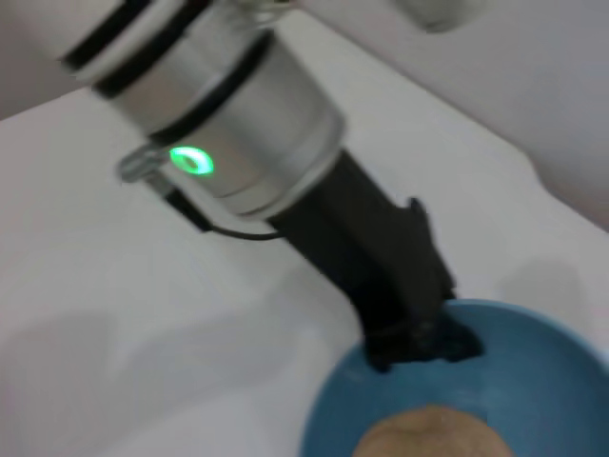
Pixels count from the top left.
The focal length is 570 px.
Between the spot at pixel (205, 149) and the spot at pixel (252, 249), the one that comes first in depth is the spot at pixel (205, 149).
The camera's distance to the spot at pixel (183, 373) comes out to 40 centimetres.
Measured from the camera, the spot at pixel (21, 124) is 63 centimetres away.
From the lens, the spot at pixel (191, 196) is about 53 centimetres away.
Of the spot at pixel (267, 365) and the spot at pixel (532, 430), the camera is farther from the spot at pixel (267, 365).
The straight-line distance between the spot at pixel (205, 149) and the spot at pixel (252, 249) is 27 centimetres.
